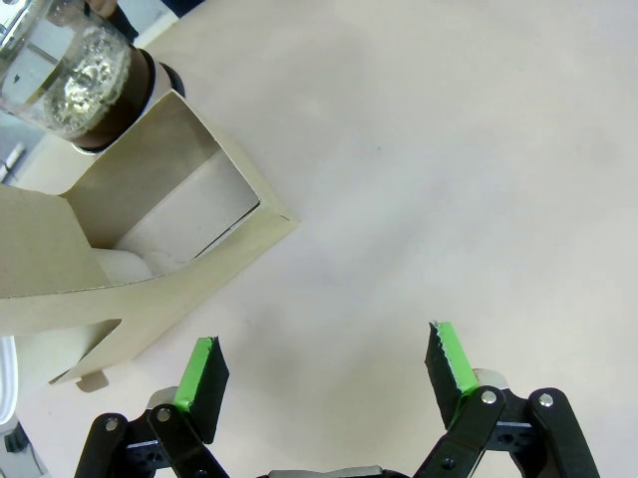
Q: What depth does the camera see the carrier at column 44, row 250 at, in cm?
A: Maybe 12.6 cm.
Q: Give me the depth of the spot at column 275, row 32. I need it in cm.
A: Looks like 26.2 cm.
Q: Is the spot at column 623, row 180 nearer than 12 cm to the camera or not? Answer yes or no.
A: no
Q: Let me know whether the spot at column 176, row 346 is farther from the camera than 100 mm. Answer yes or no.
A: yes
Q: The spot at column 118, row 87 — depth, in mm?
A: It's roughly 196 mm from the lens.
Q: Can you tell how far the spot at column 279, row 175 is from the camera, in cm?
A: It's 25.2 cm away.
